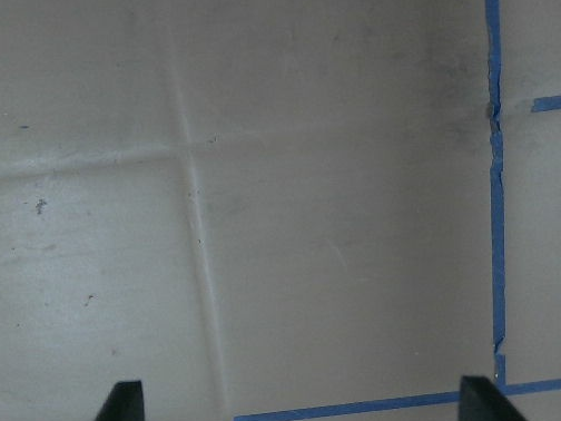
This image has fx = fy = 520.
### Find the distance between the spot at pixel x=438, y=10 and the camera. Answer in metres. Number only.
0.381

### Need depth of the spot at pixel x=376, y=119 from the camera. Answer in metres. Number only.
0.397

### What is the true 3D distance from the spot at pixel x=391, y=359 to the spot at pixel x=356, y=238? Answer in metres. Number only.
0.112

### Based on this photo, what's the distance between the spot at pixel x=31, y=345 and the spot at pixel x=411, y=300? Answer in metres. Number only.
0.320

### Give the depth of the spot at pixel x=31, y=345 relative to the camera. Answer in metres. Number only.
0.428

